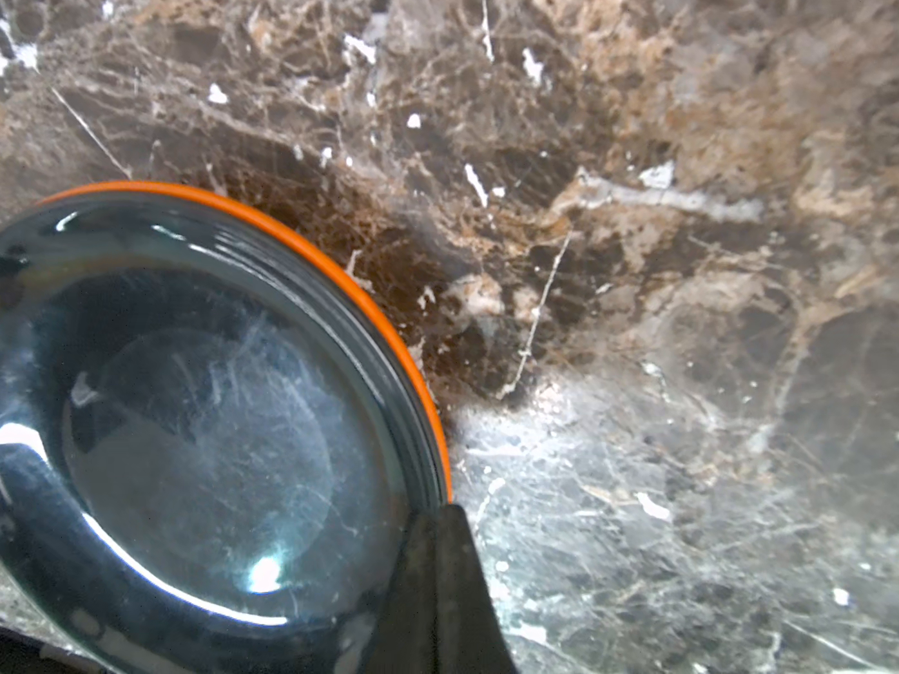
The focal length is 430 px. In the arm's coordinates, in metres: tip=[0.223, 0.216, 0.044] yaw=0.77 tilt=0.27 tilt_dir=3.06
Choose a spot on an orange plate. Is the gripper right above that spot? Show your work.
Orange plate: at (423, 393)
Going straight down, the gripper lands at: (453, 435)
Error right in the picture ≈ -0.004 m
Error up in the picture ≈ 0.023 m
Picture right, in the arm's axes = (cos(yaw), sin(yaw)) = (cos(0.77), sin(0.77)) = (0.718, 0.696)
Picture up, in the arm's axes = (-sin(yaw), cos(yaw)) = (-0.696, 0.718)
Move = error right · picture right + error up · picture up = -0.004 · (0.718, 0.696) + 0.023 · (-0.696, 0.718) = (-0.019, 0.014) m
New position = tip + move = (0.223, 0.216) + (-0.019, 0.014) = (0.204, 0.230) m
Distance to move = √((-0.019)² + 0.014²) = 0.024 m
Lined up (within 0.02 m)? 0.024 ≥ 0.02, so no
